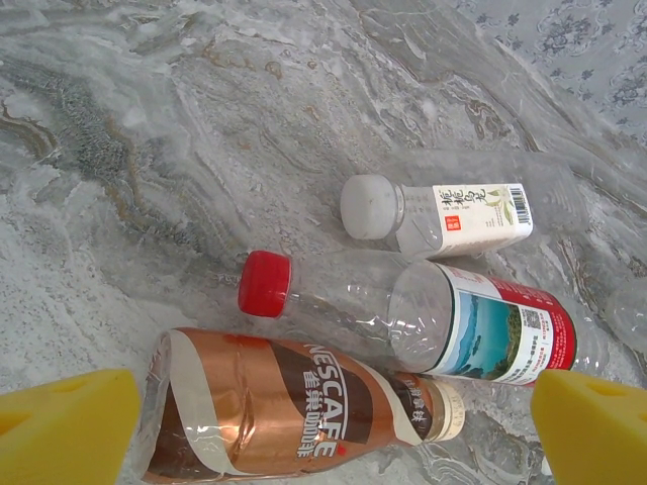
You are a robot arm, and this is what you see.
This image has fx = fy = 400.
Give me the width of the red-cap bottle at pixel (264, 287), please.
(1) 0.011 m (2) 0.053 m (3) 0.024 m (4) 0.114 m

3

Depth comparison between the red label at pixel (518, 293) and the brown bottle at pixel (250, 408): which is farther?
(1) the brown bottle (2) the red label

2

